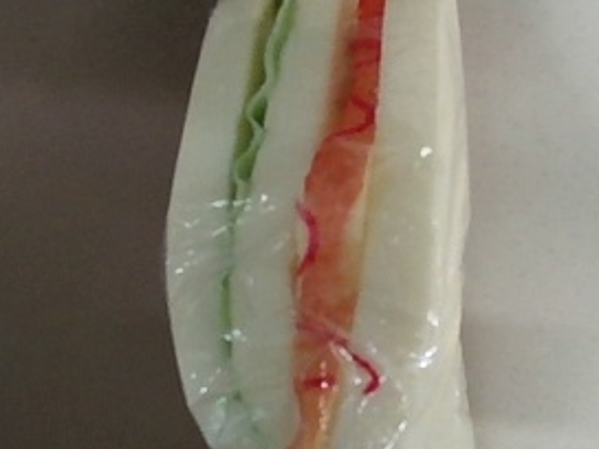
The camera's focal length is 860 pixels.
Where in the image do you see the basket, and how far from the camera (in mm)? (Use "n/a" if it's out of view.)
n/a
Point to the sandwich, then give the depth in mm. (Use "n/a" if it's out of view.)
<320, 243>, 134 mm
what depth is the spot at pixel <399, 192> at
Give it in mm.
135 mm
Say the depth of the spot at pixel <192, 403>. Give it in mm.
139 mm
